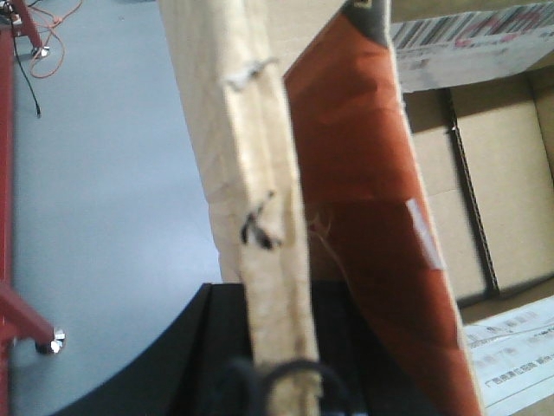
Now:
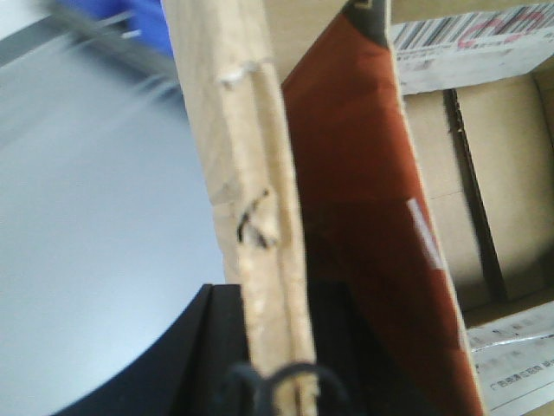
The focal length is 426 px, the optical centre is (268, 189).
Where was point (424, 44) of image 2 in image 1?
[421, 43]
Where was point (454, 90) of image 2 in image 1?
[449, 89]
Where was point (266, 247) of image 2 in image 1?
moved
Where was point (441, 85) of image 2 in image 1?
[437, 84]
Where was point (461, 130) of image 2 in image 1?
[455, 128]
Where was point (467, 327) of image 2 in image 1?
[463, 325]
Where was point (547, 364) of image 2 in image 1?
[541, 361]
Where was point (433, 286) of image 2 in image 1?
on the gripper
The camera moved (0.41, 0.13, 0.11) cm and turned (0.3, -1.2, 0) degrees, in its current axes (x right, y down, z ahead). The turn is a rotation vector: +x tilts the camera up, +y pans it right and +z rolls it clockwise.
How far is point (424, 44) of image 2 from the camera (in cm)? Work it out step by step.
Same point in image 1: (421, 43)
Lens distortion: small
Without the rotation = (421, 43) rotated by (-0.3, 1.2, 0) degrees = (431, 44)
Shift in x = 431 − 424 = 7 px, too small to triangulate
Estimated depth ≈ 20.7 cm
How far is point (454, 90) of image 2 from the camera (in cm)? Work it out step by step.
Same point in image 1: (449, 89)
Lens distortion: small
Without the rotation = (449, 89) rotated by (-0.3, 1.2, 0) degrees = (459, 90)
Shift in x = 459 − 454 = 5 px, too small to triangulate
Estimated depth ≈ 27.4 cm
